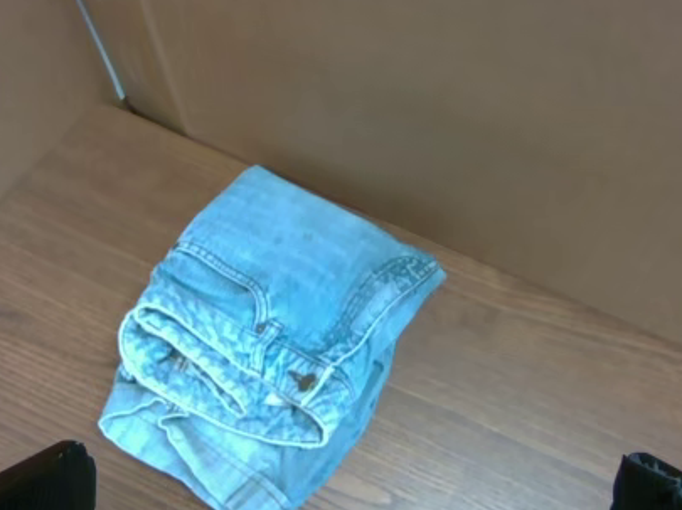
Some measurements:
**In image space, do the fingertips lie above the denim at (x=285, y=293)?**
No.

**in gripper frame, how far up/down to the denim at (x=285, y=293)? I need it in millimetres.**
Down: 150 mm.

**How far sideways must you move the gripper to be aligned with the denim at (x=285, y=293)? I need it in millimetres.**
Left: 63 mm.

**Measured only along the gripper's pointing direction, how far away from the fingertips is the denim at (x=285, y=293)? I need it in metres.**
0.355 m.

